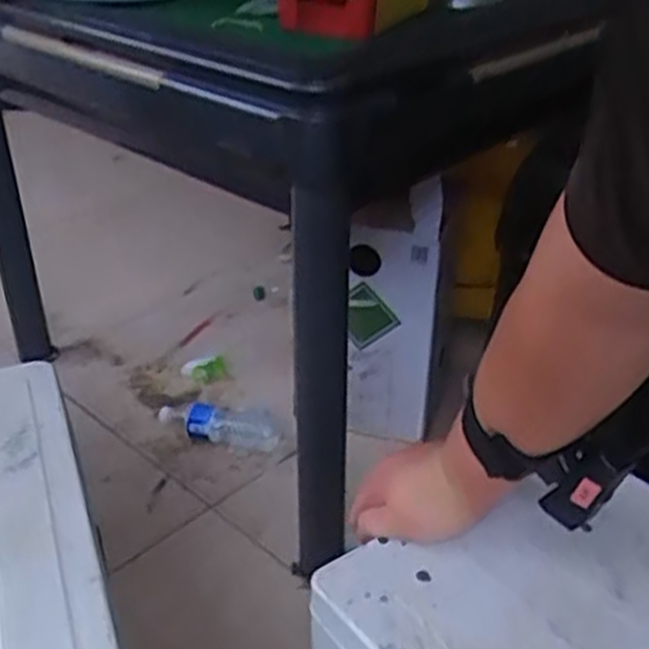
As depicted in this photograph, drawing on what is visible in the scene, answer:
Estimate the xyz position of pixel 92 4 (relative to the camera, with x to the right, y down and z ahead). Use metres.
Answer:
(-0.298, -0.410, 1.105)

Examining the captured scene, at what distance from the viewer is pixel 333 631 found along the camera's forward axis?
0.591 metres

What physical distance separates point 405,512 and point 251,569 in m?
0.727

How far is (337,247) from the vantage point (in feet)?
3.381

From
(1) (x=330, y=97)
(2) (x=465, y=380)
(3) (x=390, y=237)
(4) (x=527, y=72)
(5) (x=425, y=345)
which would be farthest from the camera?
(2) (x=465, y=380)

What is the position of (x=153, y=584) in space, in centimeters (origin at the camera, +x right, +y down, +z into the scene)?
(-25.2, 38.2, 128.5)

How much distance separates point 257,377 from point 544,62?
808 millimetres

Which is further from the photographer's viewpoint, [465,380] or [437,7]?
[465,380]

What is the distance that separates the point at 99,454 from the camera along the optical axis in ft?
5.006

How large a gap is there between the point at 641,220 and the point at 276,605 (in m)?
0.993

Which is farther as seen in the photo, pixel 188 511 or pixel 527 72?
pixel 188 511

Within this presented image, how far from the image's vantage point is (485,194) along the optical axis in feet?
4.828

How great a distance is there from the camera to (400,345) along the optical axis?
4.719ft

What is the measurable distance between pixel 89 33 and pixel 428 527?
2.616ft

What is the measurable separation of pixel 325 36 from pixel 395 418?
0.714 meters

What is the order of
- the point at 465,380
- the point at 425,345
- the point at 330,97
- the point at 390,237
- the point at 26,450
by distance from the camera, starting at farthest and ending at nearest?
1. the point at 465,380
2. the point at 425,345
3. the point at 390,237
4. the point at 330,97
5. the point at 26,450

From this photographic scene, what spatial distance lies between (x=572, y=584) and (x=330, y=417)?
62.8 centimetres

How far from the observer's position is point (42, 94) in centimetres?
124.7

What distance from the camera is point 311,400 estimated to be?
1.163m

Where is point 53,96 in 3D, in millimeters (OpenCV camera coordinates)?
(-385, -325, 1229)

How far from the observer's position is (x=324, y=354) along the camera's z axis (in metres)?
1.129

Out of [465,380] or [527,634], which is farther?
[465,380]

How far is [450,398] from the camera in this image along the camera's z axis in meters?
1.609
